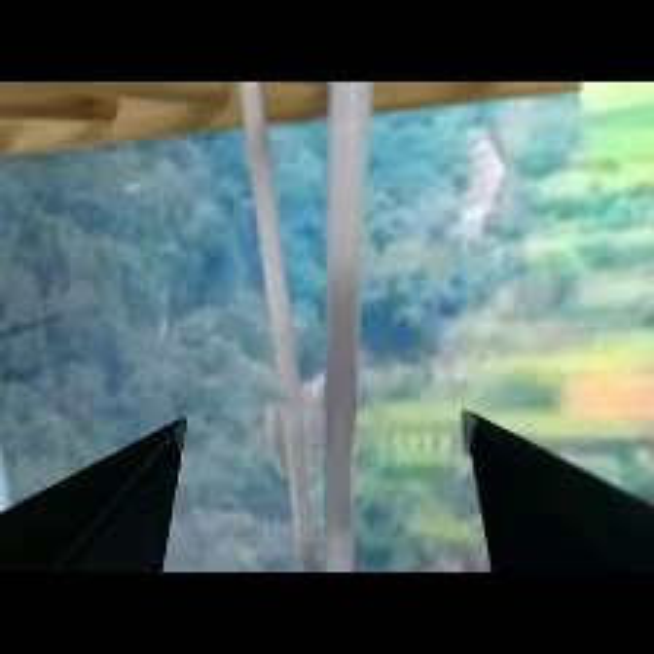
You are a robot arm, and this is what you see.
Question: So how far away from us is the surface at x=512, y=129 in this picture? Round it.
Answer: approximately 17cm

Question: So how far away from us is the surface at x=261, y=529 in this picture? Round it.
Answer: approximately 23cm

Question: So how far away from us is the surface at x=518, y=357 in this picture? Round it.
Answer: approximately 18cm

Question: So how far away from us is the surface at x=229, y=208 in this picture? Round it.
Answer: approximately 21cm

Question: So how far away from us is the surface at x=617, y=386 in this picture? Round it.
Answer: approximately 17cm

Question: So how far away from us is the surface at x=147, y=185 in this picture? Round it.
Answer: approximately 22cm

